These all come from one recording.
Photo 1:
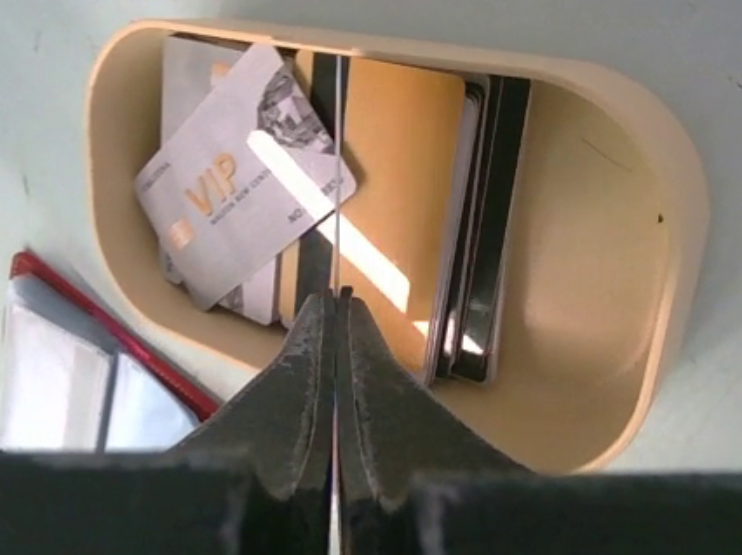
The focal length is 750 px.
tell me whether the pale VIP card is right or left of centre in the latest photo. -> Left
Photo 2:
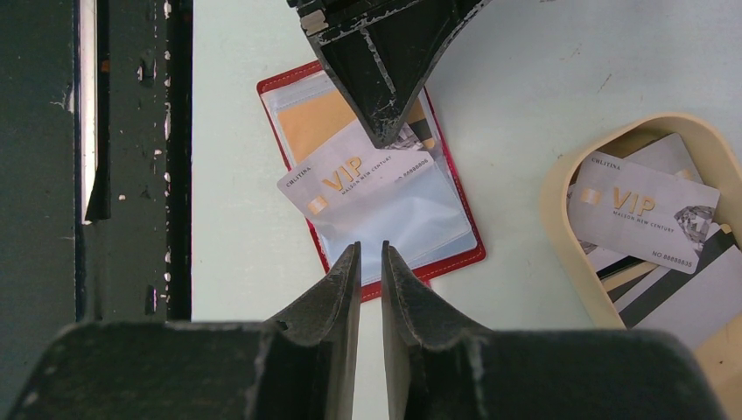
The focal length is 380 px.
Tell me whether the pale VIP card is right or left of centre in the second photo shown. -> Right
